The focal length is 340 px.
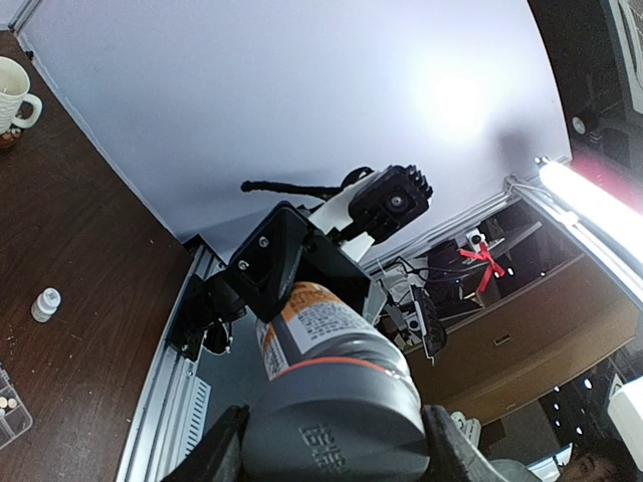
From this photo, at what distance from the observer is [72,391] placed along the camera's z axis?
323 mm

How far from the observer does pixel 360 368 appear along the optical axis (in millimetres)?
83

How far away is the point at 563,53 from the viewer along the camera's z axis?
170.8 centimetres

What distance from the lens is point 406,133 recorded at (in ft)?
2.19

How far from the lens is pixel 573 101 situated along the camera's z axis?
187.9cm

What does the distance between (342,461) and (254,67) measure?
0.66m

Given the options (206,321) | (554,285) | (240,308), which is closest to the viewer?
(240,308)

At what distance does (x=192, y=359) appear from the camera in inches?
21.70

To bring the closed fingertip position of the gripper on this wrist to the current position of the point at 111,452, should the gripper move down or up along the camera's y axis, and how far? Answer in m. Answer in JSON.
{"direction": "down", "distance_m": 0.209}

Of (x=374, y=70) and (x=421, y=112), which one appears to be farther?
(x=421, y=112)

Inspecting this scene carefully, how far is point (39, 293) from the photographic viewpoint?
34.0 cm

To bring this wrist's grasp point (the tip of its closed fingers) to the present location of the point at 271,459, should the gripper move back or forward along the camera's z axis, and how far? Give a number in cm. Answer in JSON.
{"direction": "back", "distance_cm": 1.9}

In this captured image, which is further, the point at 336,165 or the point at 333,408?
the point at 336,165

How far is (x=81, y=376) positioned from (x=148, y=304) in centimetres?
20.0

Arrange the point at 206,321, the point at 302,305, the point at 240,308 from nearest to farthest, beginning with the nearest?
the point at 302,305
the point at 240,308
the point at 206,321

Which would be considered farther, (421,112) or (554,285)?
(554,285)

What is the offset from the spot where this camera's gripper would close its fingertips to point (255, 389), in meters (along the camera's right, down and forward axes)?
(-0.163, 0.246, 0.587)

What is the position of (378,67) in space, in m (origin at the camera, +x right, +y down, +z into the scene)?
(0.093, -0.357, 0.590)

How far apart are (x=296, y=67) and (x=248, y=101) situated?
116 mm

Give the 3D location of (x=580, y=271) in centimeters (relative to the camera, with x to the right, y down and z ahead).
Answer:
(218.2, 18.0, 240.5)

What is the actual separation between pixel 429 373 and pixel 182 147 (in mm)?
2713

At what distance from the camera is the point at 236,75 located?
0.58m

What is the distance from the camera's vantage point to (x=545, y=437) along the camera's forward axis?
10.303 ft

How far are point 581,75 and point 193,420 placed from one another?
2.88 meters

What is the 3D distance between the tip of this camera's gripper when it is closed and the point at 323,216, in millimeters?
172

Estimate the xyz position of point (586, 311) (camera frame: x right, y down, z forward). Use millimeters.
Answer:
(2114, 503, 2222)

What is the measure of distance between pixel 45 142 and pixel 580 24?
2.92 meters
